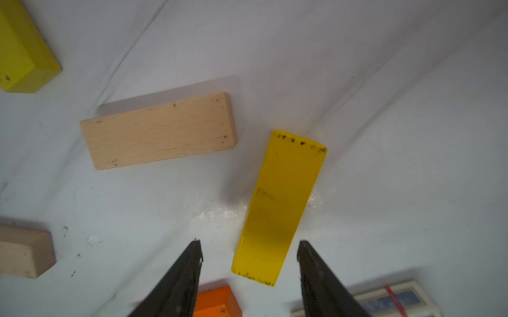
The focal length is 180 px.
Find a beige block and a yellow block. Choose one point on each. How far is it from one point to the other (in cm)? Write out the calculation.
Beige block: pixel (159, 131), depth ≈ 10.1 cm
Yellow block: pixel (280, 203), depth ≈ 10.0 cm
Offset across the image ≈ 7.8 cm
Depth offset = 10.1 - 10.0 = 0.1 cm
Total distance = √(offset across the image² + depth offset²) = √(7.8² + 0.1²) = 7.8 cm
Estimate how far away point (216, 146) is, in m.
0.100
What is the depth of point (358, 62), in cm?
9.3
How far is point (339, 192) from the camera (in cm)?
11.1
